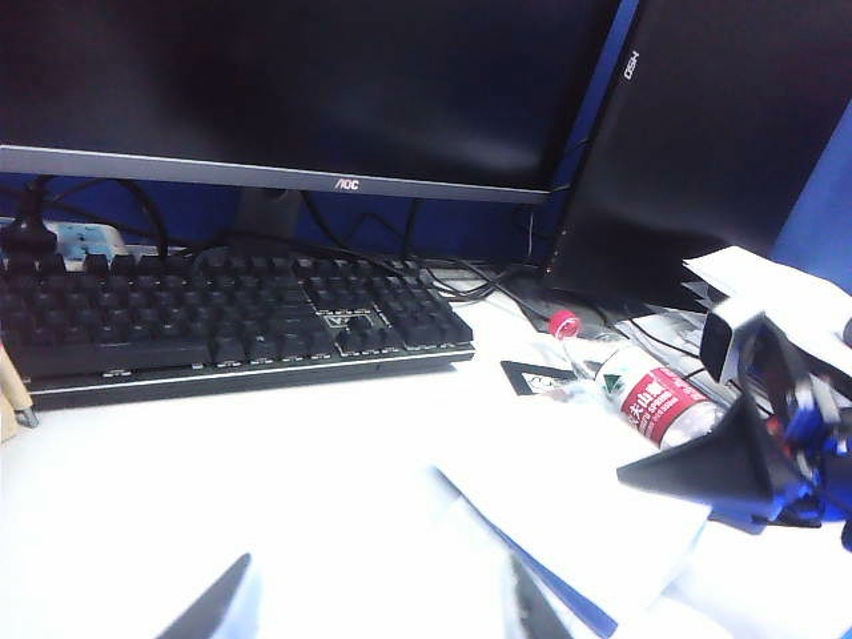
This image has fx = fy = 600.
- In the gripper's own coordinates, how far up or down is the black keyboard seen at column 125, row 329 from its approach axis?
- 125 millimetres down
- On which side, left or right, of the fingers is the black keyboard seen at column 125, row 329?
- left
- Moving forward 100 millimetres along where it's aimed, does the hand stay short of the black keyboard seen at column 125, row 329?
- yep
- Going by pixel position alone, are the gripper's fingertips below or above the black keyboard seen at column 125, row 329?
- below
